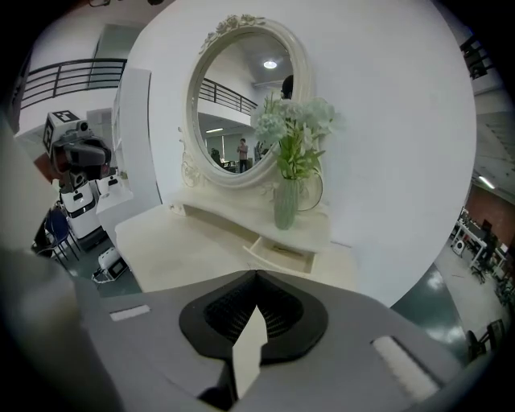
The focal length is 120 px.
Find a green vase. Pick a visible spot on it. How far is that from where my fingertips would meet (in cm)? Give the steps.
Where the fingertips would meet: at (249, 265), depth: about 10.7 cm
Green vase: at (286, 193), depth: about 25.4 cm
Ahead = object depth - fingertip depth = 25.4 - 10.7 = 14.7 cm
Right of the fingertips: about 7.1 cm
Down from the fingertips: about -8.5 cm
Straight-line distance = sqrt(ahead^2 + right^2 + down^2) = sqrt(14.7^2 + 7.1^2 + (-8.5)^2) = 18.4 cm
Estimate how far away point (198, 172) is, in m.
0.528
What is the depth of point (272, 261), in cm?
29.8
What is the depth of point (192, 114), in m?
0.429
